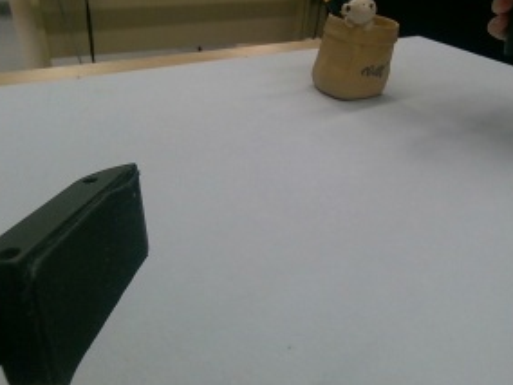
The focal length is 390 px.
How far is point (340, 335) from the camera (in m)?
0.18
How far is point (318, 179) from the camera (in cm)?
28.0
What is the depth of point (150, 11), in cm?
154.2
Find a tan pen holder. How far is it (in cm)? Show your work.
Pixel: (353, 64)
Opposite edges: (344, 98), (361, 27)
Span in the image = √((361 - 344)² + (98 - 27)²) = 73 px
Actual span ≈ 7.0 cm
Depth = focal length · actual span / span in the image = 390 · 7.0 / 73 = 37.4 cm
